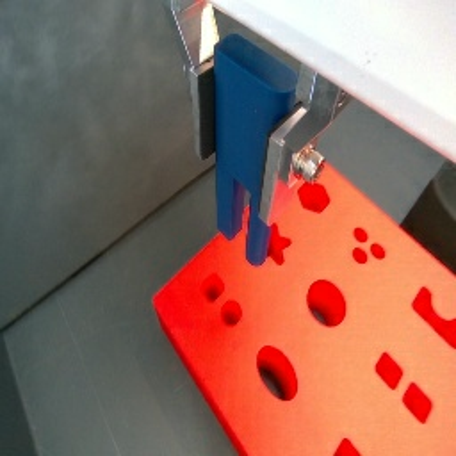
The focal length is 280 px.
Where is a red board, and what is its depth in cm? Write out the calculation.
Location: (342, 342)
Edge pixels: (220, 418), (449, 274)
Apparent size = √((449 - 220)² + (418 - 274)²) = 271 px
Actual size ≈ 24.1 cm
Depth = focal length × actual size / apparent size = 280 × 24.1 / 271 = 24.9 cm
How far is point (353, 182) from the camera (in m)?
0.39
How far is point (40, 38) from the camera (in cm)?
27.8
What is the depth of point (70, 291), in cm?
30.7
